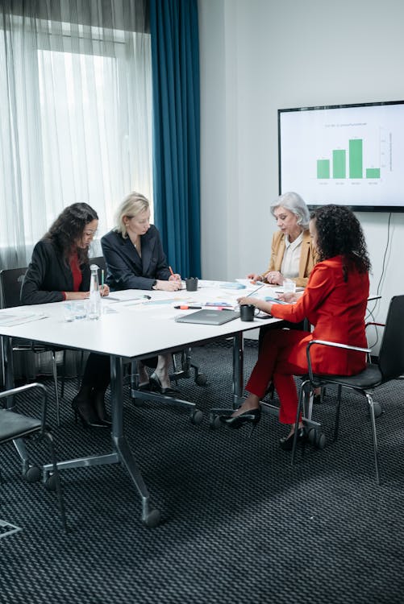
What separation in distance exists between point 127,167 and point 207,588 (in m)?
3.75

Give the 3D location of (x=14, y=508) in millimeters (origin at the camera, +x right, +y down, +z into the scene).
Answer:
(-798, 882, 3008)

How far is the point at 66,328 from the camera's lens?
3260 mm

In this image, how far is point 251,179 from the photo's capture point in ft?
19.3

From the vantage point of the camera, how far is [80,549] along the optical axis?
268 cm

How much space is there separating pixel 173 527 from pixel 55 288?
1788 millimetres

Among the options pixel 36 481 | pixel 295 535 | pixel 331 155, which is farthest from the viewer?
pixel 331 155

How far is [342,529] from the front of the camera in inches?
111

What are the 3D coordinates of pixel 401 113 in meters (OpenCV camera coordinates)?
(1.36, -1.29, 4.80)

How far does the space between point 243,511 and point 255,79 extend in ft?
12.6

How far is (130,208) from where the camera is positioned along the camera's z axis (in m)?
4.47

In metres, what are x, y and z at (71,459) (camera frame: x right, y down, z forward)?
(-0.64, 0.78, 3.47)

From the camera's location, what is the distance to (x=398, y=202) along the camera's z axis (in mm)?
4941

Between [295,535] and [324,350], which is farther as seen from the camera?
[324,350]

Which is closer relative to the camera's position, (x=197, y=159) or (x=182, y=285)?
(x=182, y=285)

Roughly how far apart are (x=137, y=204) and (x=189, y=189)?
1596 mm

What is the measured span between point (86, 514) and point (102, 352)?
703 mm

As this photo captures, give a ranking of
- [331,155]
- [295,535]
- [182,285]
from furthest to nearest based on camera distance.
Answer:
[331,155], [182,285], [295,535]

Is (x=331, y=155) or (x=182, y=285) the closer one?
(x=182, y=285)

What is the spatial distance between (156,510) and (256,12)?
425 cm

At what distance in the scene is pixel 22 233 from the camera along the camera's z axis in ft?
16.0

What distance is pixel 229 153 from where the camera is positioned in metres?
5.84

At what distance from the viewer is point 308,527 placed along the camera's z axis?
2.83 m
